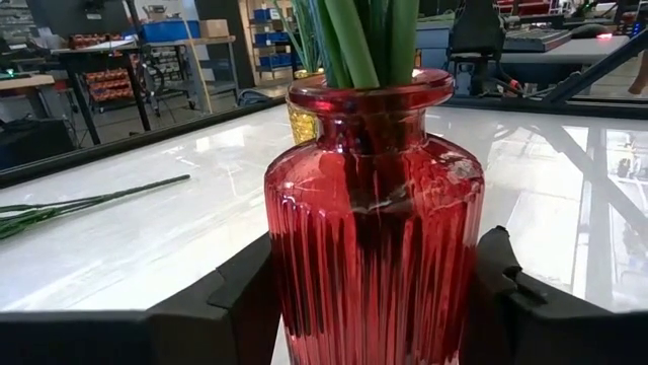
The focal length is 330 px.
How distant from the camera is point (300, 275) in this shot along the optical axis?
0.243 feet

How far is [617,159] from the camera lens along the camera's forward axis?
0.34 metres

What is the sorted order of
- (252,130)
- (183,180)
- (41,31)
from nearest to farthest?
(183,180), (252,130), (41,31)

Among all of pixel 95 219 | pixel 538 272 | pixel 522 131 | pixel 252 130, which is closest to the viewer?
pixel 538 272

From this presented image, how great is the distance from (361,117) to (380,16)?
0.02 meters

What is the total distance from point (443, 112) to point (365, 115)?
0.54m

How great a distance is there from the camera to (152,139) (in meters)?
0.52

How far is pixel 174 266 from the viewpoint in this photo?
0.749 ft

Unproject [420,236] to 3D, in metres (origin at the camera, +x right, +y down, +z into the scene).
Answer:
(0.018, 0.010, 0.063)

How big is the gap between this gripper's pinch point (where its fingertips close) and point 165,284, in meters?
0.16

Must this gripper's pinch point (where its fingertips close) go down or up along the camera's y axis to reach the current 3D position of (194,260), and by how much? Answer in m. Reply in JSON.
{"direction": "down", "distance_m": 0.034}

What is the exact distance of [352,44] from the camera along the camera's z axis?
0.06 m

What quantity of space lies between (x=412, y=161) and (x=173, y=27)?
4.17m

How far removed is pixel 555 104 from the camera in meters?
0.52

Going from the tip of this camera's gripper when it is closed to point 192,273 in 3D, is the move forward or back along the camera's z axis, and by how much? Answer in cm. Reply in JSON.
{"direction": "forward", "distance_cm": 11.1}

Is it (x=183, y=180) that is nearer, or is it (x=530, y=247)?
(x=530, y=247)

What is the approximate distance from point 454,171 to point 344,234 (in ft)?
0.09

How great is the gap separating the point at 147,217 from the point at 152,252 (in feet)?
0.20

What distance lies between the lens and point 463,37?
1.802 ft

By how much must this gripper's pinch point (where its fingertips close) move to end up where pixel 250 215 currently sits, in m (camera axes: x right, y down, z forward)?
(-0.076, 0.007, 0.176)

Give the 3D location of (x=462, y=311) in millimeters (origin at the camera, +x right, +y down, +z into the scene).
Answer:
(32, 30, 78)

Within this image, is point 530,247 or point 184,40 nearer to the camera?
point 530,247

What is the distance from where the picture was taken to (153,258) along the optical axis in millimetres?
239

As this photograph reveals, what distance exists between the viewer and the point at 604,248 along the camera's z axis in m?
0.21

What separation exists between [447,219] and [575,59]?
2.762ft

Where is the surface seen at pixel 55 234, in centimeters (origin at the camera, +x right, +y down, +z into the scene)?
(-23.3, 4.2, 27.8)
